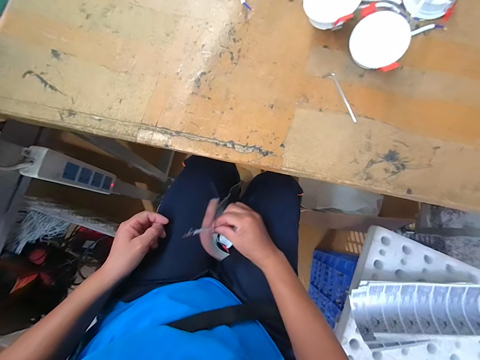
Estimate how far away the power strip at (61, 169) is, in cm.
48.1
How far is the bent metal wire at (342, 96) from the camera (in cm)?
31.2
